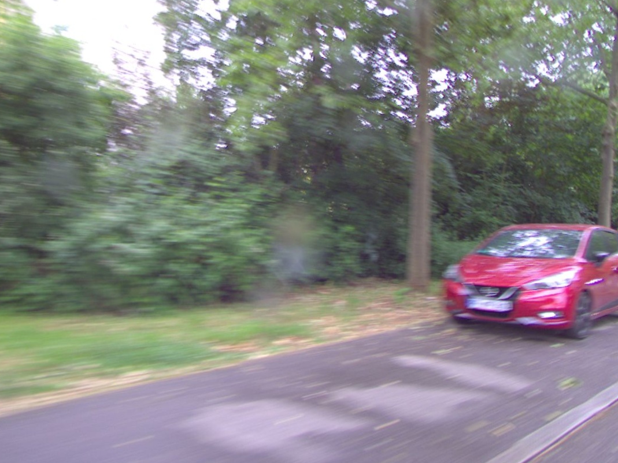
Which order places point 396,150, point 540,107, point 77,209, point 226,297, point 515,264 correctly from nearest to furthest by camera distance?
point 515,264 < point 77,209 < point 226,297 < point 396,150 < point 540,107

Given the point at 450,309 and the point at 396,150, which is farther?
the point at 396,150

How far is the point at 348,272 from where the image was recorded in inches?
558

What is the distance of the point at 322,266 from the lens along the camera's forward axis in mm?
13804

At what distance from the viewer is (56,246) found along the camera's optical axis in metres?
8.68

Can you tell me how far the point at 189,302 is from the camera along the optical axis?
31.4ft

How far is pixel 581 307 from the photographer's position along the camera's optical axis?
783 centimetres

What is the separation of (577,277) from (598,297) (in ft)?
2.18

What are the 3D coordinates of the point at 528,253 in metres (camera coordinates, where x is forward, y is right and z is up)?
(8.45, 2.95, -0.28)

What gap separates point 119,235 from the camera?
9105mm

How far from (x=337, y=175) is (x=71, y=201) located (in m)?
7.22

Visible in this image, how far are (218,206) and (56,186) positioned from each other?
2966 millimetres

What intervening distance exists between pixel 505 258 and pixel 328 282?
6164 mm

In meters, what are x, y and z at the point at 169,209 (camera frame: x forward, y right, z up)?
(10.21, -2.55, 0.38)

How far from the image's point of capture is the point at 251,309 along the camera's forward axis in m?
9.85

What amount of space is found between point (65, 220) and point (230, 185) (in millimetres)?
4135

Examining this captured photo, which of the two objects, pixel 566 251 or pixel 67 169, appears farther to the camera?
pixel 67 169

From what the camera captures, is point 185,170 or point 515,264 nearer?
point 515,264

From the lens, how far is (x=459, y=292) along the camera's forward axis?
8.28 metres

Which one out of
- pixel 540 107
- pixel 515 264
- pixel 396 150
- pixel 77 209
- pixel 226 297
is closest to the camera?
pixel 515 264

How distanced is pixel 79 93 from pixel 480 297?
8315mm

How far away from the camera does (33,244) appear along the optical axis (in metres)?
8.97

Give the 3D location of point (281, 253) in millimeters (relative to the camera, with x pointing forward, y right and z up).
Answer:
(12236, -594, -441)
